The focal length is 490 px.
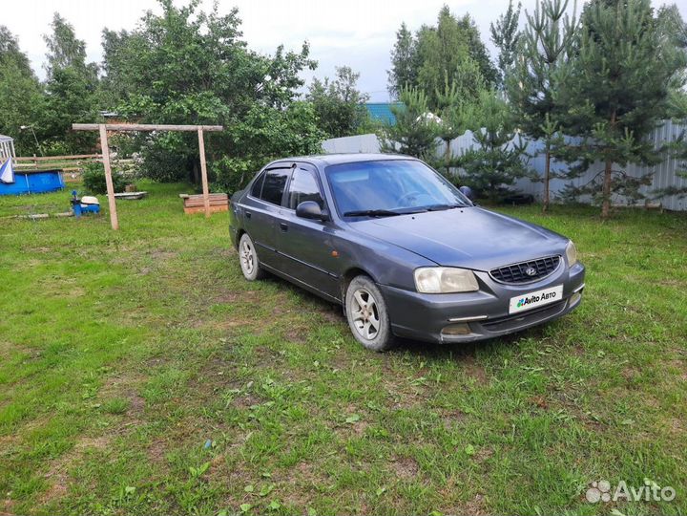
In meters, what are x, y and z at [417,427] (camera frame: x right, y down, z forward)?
(0.43, 0.99, 2.88)

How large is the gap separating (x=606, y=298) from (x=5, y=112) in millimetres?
33566

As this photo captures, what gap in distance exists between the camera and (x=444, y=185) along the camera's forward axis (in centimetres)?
505

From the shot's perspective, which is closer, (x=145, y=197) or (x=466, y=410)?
(x=466, y=410)

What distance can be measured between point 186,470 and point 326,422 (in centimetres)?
83

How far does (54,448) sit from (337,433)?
64.0 inches

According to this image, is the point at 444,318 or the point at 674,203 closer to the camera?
the point at 444,318

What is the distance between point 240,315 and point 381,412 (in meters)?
2.34

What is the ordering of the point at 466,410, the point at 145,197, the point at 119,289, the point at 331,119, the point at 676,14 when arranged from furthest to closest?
the point at 331,119 → the point at 145,197 → the point at 676,14 → the point at 119,289 → the point at 466,410

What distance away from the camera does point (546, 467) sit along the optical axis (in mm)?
2459

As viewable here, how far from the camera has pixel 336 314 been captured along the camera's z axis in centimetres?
485

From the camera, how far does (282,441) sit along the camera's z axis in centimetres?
280

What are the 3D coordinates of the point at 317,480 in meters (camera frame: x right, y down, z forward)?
(-0.13, 1.12, 2.49)

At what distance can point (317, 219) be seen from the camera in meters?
4.51

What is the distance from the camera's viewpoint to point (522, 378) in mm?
3336

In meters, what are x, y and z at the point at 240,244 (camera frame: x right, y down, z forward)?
(-1.32, -0.18, 6.33)

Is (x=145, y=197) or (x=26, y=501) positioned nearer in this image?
(x=26, y=501)

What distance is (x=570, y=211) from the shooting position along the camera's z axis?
10.7 metres

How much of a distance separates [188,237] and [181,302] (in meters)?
4.26

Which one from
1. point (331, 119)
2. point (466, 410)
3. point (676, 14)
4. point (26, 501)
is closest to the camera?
point (26, 501)

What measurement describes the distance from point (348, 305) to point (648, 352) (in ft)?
7.53

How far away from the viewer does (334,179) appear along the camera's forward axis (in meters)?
4.68

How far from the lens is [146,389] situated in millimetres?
3492
